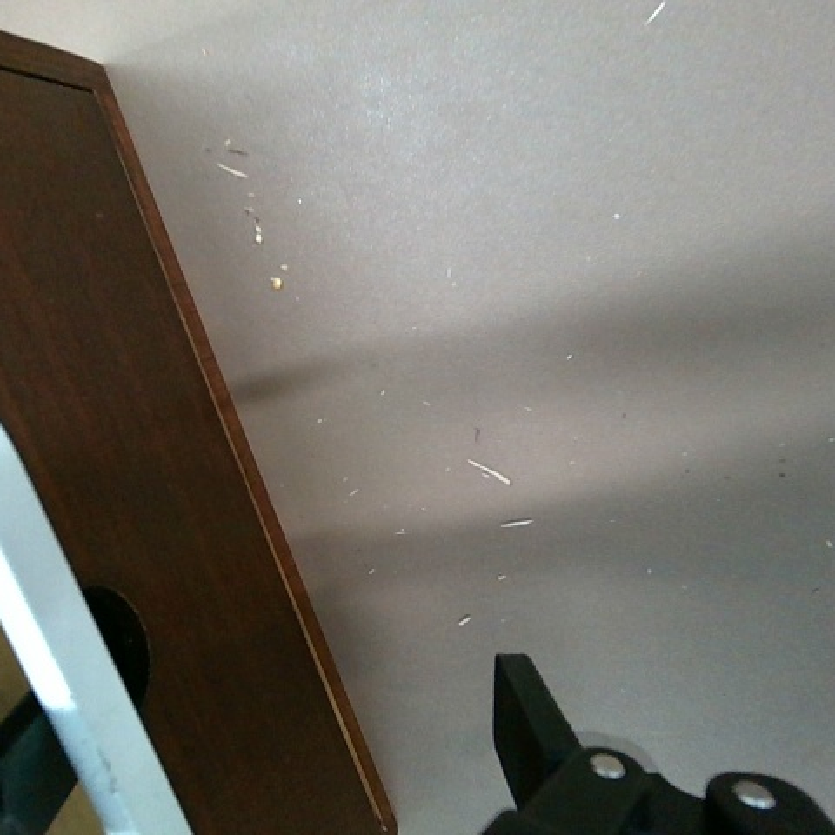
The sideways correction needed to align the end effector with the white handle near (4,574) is 49 mm left.
